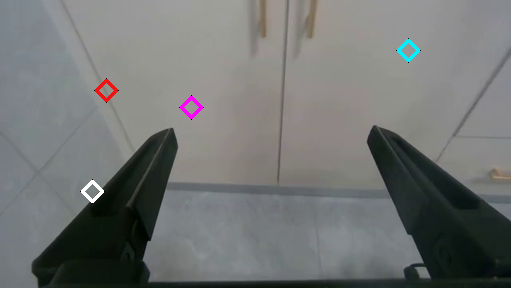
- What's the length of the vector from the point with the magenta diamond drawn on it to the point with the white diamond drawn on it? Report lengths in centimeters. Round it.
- around 30 cm
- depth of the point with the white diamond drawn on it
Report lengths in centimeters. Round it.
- around 59 cm
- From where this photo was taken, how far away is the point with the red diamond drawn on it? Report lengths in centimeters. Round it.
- around 56 cm
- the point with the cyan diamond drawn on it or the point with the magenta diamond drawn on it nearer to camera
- the point with the cyan diamond drawn on it
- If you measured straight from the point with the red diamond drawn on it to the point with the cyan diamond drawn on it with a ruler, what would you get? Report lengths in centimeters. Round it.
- around 61 cm
